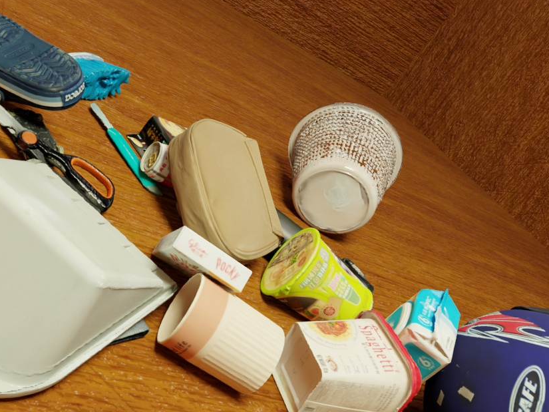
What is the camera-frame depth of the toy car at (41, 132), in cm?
77.9
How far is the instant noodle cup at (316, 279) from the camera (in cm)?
83.1
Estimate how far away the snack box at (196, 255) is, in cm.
68.4
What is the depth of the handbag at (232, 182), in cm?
84.0
